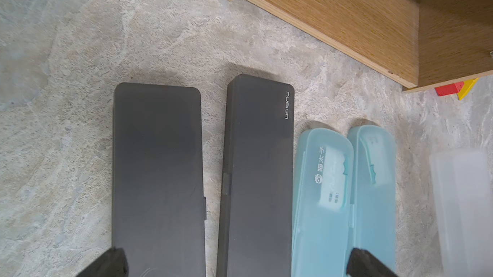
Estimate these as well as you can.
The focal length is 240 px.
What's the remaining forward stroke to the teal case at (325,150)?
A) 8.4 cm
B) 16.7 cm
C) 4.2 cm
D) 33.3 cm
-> B
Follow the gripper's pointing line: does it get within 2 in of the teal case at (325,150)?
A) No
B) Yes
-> A
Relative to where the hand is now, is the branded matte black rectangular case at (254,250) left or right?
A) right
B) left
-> A
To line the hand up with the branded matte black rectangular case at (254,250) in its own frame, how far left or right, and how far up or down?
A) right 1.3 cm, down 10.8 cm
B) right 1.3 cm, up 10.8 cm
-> A
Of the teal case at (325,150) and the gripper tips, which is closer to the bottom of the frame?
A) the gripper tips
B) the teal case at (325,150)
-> A
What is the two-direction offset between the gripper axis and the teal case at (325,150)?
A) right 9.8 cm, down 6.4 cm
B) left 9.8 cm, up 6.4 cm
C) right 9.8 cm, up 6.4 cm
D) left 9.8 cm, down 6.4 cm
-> A
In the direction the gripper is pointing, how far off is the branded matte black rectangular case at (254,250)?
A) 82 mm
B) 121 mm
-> A
